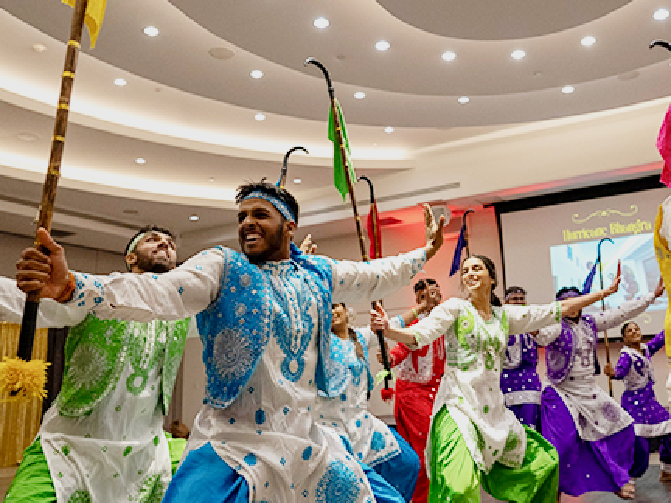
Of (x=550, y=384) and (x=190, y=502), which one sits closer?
(x=190, y=502)

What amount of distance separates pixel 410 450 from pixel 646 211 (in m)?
6.57

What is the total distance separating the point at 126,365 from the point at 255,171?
7.49m

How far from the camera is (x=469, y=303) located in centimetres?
331

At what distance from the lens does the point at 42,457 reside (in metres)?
2.40

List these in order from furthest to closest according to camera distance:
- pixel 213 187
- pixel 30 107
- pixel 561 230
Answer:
1. pixel 213 187
2. pixel 561 230
3. pixel 30 107

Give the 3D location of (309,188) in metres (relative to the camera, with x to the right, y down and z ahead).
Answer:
(-0.42, -1.07, 10.73)

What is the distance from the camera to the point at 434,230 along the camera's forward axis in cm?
265

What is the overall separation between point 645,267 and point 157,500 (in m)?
7.70

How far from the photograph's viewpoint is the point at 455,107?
25.1 feet

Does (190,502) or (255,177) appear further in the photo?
(255,177)

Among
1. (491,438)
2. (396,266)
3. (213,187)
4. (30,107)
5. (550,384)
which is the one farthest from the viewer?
(213,187)

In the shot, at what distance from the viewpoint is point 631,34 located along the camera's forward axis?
5.89 meters

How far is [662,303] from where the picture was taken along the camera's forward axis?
824cm

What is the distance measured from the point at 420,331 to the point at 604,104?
5.80 m

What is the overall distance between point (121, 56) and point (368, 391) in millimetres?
4377

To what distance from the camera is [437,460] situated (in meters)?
2.87

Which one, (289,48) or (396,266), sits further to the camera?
(289,48)

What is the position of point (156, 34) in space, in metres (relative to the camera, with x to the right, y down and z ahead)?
(-1.66, -2.02, 6.08)

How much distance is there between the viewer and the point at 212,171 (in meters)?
9.90

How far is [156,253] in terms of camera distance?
2.92 metres

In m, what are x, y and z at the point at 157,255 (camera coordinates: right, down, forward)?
(-0.80, 0.02, 2.92)

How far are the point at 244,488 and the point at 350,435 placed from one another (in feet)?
5.38
